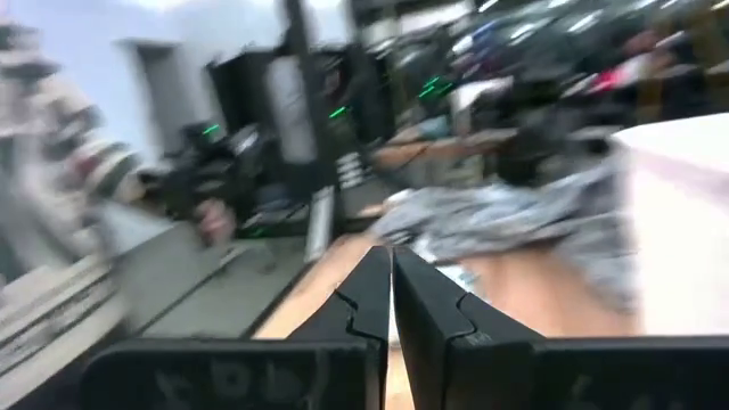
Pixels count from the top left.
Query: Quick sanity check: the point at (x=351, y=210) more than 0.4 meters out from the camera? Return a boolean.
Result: true
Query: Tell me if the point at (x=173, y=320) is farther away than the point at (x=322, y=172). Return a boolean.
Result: true
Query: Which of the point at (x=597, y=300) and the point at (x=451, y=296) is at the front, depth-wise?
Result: The point at (x=451, y=296) is closest.
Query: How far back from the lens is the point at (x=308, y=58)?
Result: That's 0.698 meters.
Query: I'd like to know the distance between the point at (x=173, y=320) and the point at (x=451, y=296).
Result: I get 2.562 meters.
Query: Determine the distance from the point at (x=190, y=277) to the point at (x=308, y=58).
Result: Best guess: 2.588 meters.
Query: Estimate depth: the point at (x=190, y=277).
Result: About 2.827 meters from the camera.
